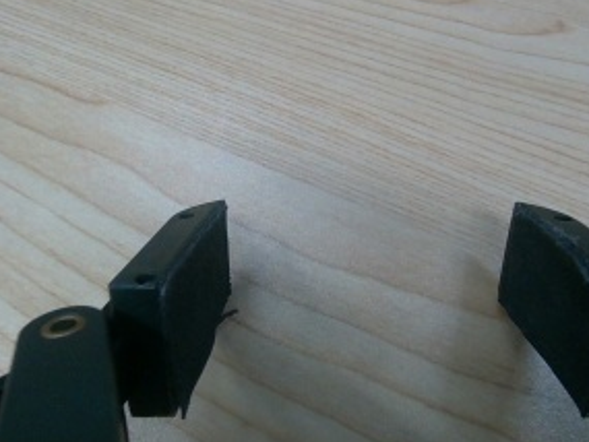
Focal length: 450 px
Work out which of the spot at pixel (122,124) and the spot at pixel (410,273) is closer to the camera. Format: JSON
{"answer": "spot at pixel (410,273)"}
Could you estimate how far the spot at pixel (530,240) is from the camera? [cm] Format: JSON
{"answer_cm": 8.0}
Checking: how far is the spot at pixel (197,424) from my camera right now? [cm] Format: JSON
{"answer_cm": 9.6}
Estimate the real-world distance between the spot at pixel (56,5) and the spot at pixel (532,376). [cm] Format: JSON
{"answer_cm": 18.9}
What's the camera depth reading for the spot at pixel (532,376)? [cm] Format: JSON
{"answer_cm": 9.5}
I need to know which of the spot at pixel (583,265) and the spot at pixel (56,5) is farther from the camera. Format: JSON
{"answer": "spot at pixel (56,5)"}
